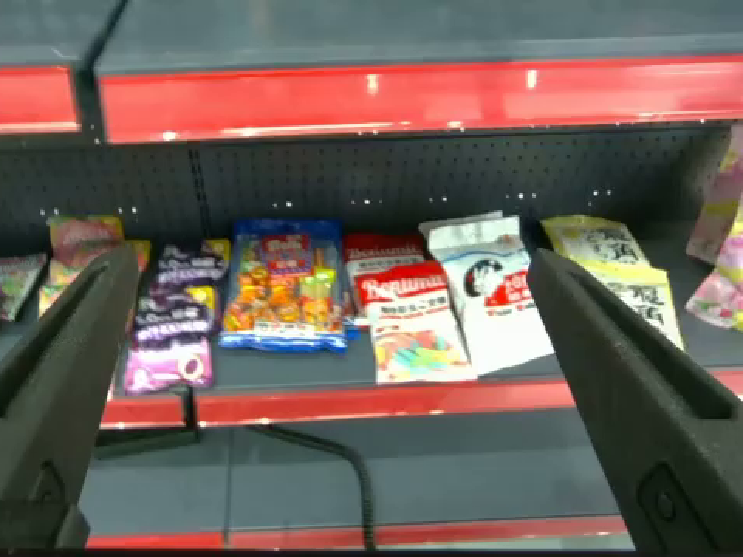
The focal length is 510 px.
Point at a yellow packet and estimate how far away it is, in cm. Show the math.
Position in the image: (588, 239)
Opposite edges: (550, 236), (637, 242)
Size in pixels = √((637 − 550)² + (242 − 236)²) = 87 px
True size ≈ 12.8 cm
Depth = focal length × true size / size in pixels = 510 × 12.8 / 87 = 75.0 cm
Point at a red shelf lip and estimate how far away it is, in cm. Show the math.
Position in the image: (424, 98)
Opposite edges: (446, 63), (448, 130)
Size in pixels = √((448 − 446)² + (130 − 63)²) = 67 px
True size ≈ 4.1 cm
Depth = focal length × true size / size in pixels = 510 × 4.1 / 67 = 31.2 cm
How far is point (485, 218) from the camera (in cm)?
73.5
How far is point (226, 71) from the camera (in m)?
0.310
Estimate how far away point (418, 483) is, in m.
0.938
